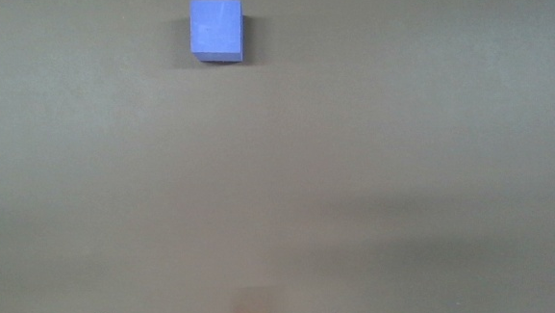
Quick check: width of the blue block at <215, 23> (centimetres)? It measures about 6.1 cm.
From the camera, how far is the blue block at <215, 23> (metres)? It's roughly 0.438 m from the lens.
